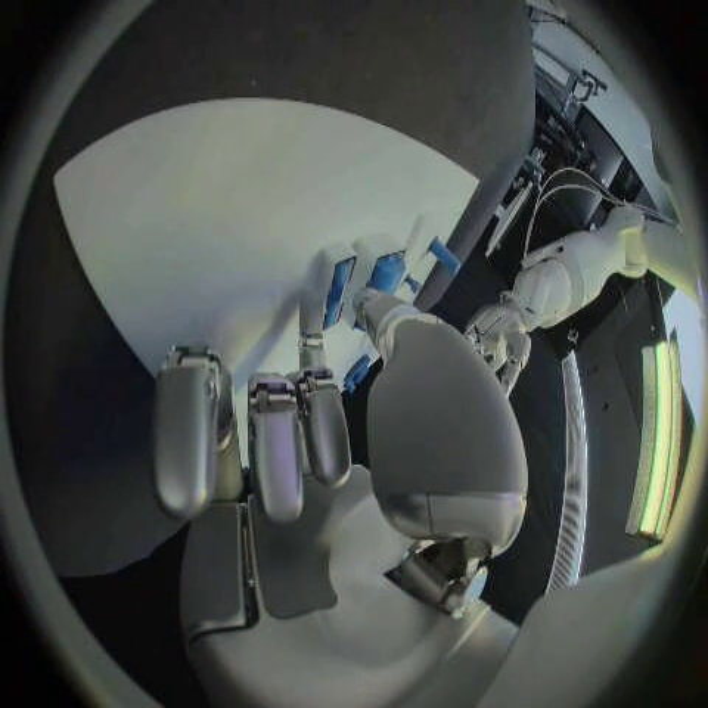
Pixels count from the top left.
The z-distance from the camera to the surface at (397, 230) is 7 in.
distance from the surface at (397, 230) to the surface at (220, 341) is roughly 6 in
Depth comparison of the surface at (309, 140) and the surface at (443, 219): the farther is the surface at (443, 219).
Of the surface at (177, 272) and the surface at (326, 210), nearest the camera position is the surface at (177, 272).
